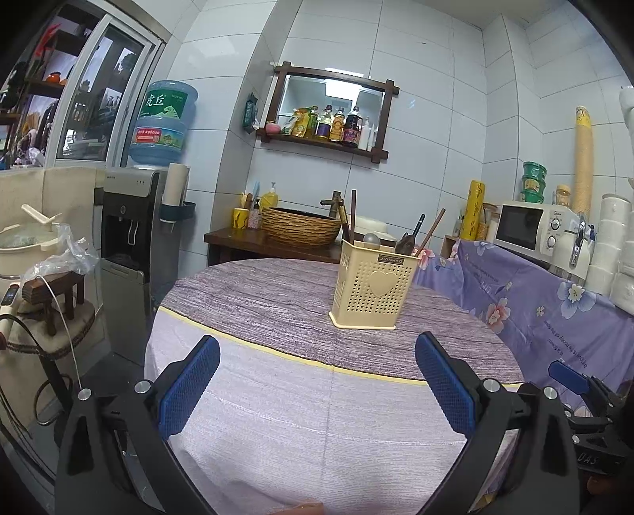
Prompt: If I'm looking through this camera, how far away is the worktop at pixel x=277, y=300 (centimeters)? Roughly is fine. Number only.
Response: 49

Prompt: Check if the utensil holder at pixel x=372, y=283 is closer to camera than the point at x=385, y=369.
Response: no

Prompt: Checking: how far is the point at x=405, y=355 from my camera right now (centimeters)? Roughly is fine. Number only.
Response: 38

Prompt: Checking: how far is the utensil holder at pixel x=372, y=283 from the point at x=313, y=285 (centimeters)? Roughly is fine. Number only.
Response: 23

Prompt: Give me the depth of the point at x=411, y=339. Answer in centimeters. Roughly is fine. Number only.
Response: 44

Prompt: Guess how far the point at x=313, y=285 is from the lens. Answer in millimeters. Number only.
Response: 624

